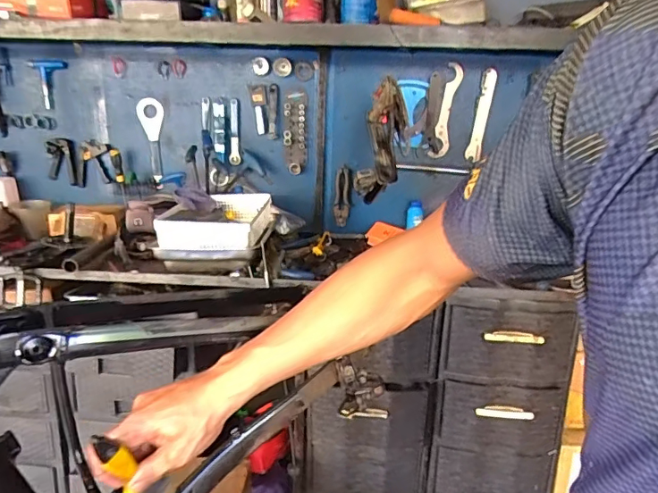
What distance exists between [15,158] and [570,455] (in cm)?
183.1

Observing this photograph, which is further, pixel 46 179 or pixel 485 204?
pixel 46 179

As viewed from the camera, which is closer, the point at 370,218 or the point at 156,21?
the point at 156,21

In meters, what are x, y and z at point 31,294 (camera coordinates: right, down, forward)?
(-0.775, 0.125, 1.297)

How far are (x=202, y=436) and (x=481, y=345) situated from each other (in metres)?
0.93

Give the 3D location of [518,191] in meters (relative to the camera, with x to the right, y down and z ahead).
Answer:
(0.130, -0.038, 0.341)

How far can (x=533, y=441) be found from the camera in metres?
1.28

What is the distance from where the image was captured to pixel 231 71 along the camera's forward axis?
1.47 meters

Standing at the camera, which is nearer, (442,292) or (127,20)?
(442,292)

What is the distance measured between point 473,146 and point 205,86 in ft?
2.71

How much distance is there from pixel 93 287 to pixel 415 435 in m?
0.92

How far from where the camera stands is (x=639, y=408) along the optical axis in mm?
257

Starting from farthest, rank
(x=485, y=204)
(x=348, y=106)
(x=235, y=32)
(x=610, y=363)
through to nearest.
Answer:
(x=348, y=106), (x=235, y=32), (x=485, y=204), (x=610, y=363)

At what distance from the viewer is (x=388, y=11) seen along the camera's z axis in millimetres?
1227

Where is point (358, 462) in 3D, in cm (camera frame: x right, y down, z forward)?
(7.8, 58.3, 134.1)

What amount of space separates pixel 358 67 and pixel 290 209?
0.46 metres

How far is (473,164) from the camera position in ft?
4.92

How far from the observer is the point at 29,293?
4.250 ft

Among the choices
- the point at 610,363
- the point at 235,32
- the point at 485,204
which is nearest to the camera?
the point at 610,363

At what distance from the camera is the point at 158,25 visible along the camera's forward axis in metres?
1.31

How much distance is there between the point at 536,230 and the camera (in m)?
0.35

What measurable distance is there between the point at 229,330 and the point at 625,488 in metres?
0.37

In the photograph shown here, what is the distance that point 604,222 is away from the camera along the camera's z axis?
0.27 metres
